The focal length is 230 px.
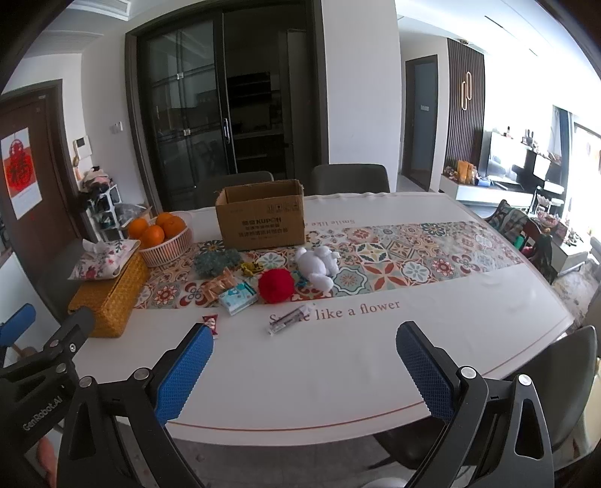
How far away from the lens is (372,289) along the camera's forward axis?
1.648 feet

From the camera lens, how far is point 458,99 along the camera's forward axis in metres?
1.882

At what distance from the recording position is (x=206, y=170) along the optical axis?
1.701m

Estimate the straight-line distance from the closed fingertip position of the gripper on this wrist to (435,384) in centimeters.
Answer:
7.9

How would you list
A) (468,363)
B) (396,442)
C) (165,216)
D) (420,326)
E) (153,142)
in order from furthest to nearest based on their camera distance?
(153,142)
(165,216)
(420,326)
(468,363)
(396,442)

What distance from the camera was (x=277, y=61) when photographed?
4.544 feet

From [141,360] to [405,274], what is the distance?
0.636 meters

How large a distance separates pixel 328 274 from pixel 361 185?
2.093 ft

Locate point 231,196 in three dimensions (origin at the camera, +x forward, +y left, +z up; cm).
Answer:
(68.8, 22.8, 19.4)

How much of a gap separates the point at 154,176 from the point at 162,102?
662mm

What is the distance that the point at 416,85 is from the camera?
9.164 ft

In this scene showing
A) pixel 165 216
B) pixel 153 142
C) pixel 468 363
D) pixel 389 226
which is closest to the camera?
pixel 468 363

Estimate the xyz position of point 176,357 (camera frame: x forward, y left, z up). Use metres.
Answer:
(0.078, 0.052, -0.041)

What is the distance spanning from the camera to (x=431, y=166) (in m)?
2.769

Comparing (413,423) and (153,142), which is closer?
(413,423)

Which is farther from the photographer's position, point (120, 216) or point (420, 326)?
point (120, 216)

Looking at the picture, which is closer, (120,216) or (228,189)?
(228,189)

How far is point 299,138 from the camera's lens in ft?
5.734

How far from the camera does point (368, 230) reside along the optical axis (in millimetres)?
714

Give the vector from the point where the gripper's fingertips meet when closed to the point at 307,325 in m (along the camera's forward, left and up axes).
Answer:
(0.308, -0.006, -0.093)

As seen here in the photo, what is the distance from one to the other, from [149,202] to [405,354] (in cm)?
218.6

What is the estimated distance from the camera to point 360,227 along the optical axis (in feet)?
2.401

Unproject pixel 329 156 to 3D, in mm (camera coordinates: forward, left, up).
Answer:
(1639, -198, 776)

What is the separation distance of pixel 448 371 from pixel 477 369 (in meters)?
0.400

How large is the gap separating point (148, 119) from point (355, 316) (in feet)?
6.816

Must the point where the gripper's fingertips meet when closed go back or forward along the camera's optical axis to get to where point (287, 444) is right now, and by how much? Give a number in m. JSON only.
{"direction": "forward", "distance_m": 0.125}

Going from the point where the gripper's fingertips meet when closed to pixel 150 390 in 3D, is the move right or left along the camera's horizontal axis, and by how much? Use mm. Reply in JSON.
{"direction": "left", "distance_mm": 56}
